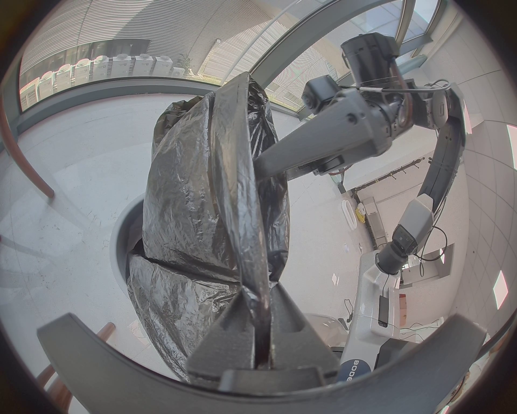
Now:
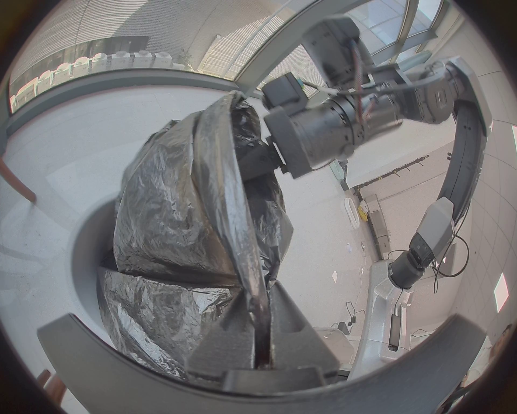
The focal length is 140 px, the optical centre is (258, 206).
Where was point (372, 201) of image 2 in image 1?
[369, 203]
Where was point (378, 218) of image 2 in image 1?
[375, 220]
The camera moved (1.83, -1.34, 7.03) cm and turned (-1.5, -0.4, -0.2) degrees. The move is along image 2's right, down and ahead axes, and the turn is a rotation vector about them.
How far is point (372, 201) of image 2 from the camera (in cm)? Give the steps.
In image 1: (369, 203)
Lens distortion: too large to triangulate
Depth: about 258.7 cm
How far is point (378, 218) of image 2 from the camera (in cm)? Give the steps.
In image 1: (375, 220)
Lens distortion: too large to triangulate
Depth: about 261.1 cm
